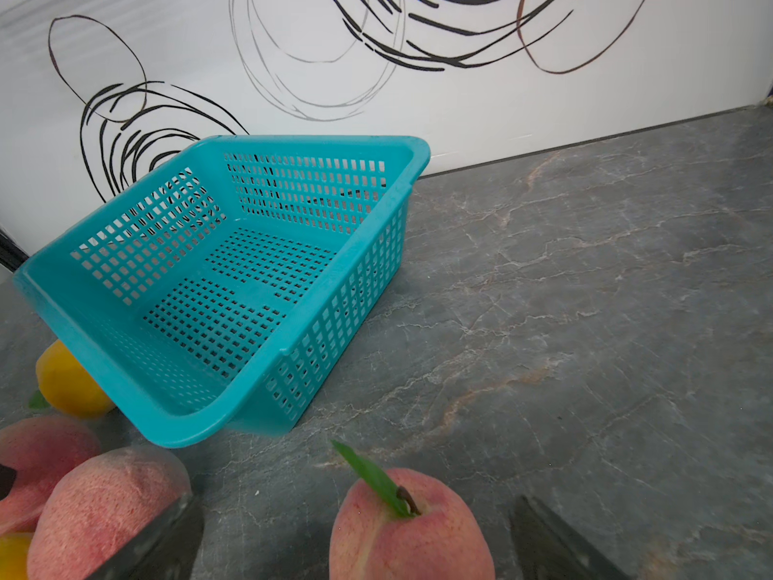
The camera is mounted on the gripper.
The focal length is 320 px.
Measured against the stemmed pink peach located at <410, 527> and the plain yellow toy peach located at <69, 382>, the gripper tips sit closer to the stemmed pink peach.
